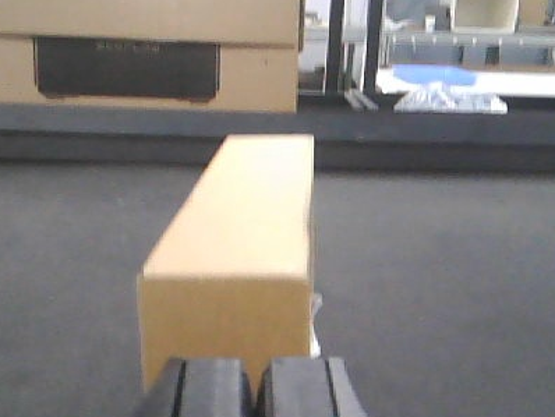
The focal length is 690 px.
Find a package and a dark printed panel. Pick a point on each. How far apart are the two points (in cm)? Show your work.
Package: at (229, 258), depth: about 22.7 cm
Dark printed panel: at (127, 69), depth: about 92.9 cm
Offset in the image plane: about 26.1 cm
Depth offset = 92.9 - 22.7 = 70.2 cm
Distance = sqrt(offset in the image plane^2 + depth offset^2) = sqrt(26.1^2 + 70.2^2) = 74.9 cm
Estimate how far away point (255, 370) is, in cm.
22.4
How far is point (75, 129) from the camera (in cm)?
91.9
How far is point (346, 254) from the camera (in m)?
0.66
